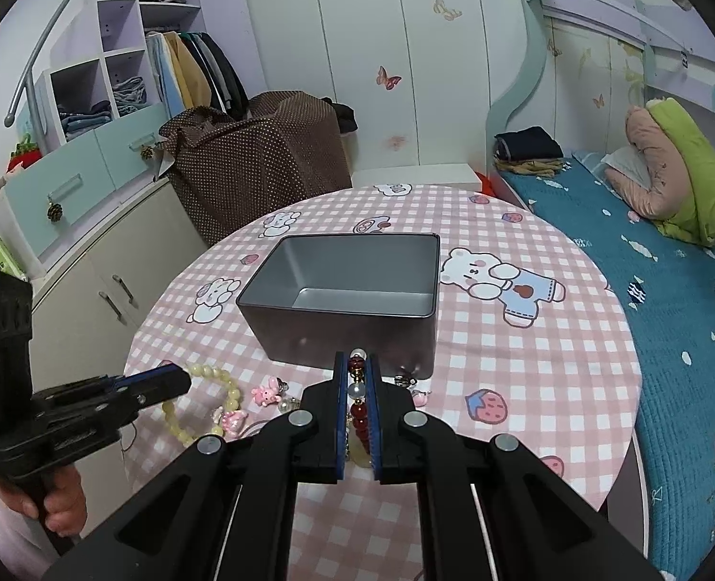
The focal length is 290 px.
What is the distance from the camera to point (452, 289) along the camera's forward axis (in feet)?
0.907

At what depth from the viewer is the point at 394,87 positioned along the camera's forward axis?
119.4 cm

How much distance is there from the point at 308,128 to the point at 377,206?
0.623m

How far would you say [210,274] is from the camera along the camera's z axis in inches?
14.67

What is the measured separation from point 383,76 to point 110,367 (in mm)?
1607

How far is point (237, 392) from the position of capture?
221 millimetres

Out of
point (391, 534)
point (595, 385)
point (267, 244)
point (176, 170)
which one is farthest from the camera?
point (176, 170)

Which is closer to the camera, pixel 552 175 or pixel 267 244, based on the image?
pixel 267 244

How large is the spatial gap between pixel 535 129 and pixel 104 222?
1758 mm

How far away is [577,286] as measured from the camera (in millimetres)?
243

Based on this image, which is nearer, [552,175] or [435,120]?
[552,175]

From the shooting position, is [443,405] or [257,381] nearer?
[443,405]

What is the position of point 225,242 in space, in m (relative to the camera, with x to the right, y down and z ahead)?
(-0.215, -0.077, 0.441)

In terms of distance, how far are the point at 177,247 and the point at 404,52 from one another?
4.330ft

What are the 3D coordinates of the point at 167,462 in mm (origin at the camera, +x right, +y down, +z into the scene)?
(-155, 142, 173)

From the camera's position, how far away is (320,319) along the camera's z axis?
0.189m

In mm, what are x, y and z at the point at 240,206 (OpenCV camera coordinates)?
(-386, -277, 897)

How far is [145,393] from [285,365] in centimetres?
12.6

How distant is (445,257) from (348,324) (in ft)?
0.575

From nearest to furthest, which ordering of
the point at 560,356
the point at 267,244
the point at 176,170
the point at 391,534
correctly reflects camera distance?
the point at 391,534 → the point at 560,356 → the point at 267,244 → the point at 176,170

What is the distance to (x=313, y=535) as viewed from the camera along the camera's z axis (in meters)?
0.132

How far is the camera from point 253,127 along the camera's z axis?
2.373ft

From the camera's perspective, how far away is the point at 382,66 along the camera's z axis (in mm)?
1125
